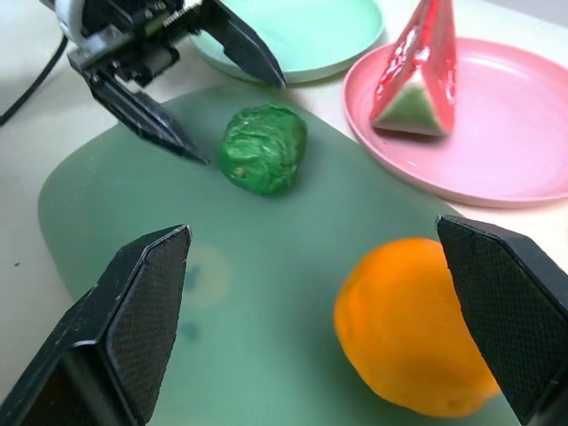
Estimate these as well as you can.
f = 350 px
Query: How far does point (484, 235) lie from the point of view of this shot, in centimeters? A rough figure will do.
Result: 8 cm
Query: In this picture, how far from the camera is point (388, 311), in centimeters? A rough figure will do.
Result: 14 cm
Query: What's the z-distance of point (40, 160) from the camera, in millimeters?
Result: 272 mm
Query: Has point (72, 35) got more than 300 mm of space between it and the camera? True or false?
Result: false
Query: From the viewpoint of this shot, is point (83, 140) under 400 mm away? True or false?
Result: true
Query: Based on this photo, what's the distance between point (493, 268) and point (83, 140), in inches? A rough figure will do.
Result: 12 in
